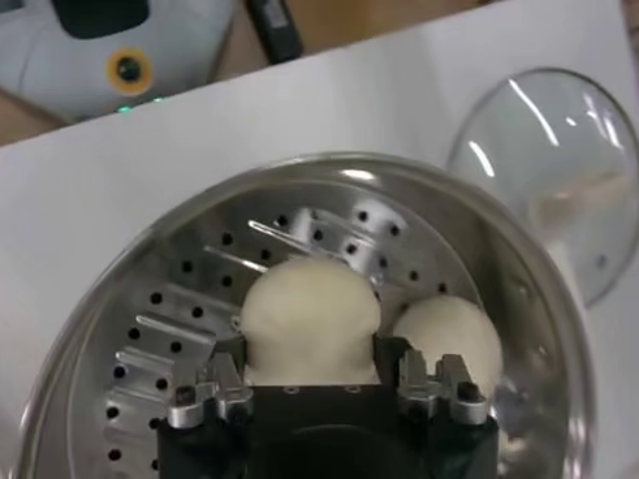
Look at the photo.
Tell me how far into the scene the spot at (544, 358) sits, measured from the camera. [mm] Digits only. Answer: 268
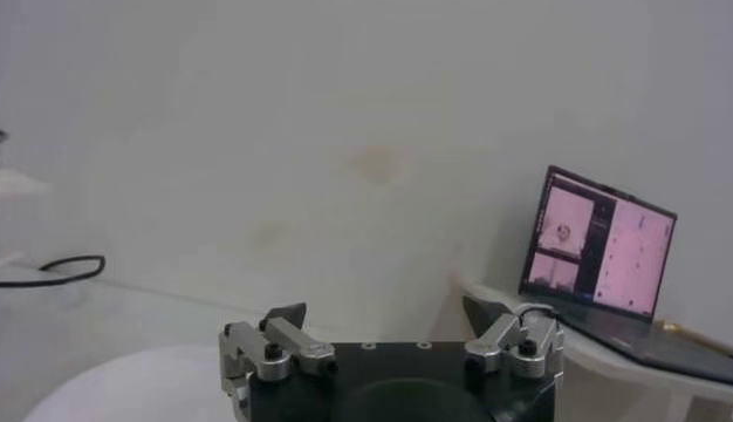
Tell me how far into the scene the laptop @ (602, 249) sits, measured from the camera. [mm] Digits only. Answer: 744
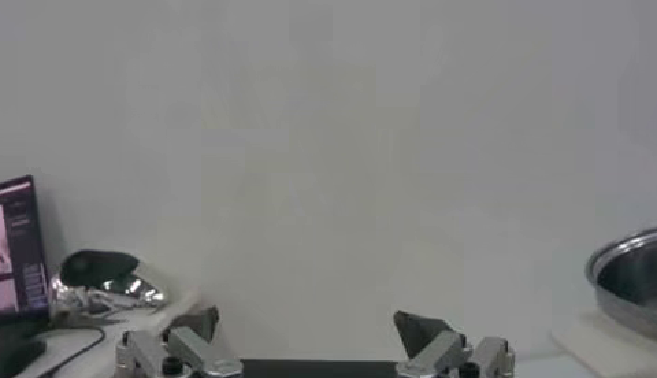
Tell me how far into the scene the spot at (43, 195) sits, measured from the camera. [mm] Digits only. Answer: 732
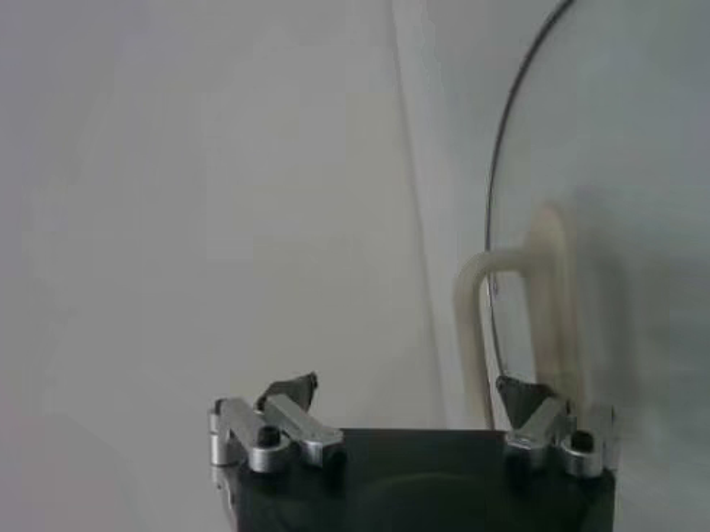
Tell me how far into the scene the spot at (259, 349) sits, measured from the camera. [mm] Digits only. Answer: 544
